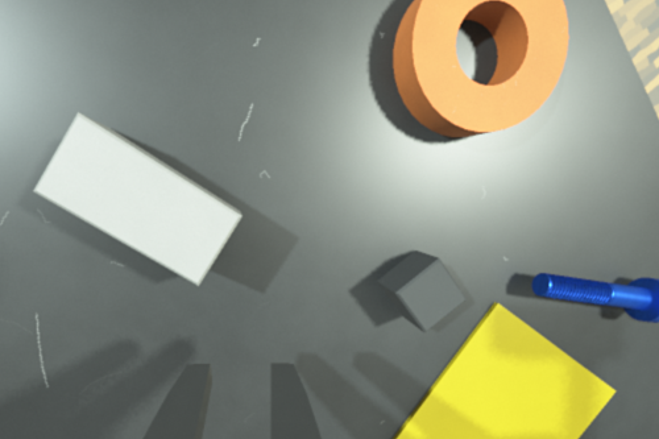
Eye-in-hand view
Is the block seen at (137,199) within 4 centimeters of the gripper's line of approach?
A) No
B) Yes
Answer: A
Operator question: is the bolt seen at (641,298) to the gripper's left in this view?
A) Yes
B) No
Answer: B
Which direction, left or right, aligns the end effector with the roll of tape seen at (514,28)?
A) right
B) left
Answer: A
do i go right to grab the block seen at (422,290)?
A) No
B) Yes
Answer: B
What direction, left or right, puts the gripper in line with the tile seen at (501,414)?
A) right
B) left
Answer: A
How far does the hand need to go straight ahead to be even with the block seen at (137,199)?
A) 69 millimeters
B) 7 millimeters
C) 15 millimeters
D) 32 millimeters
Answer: D
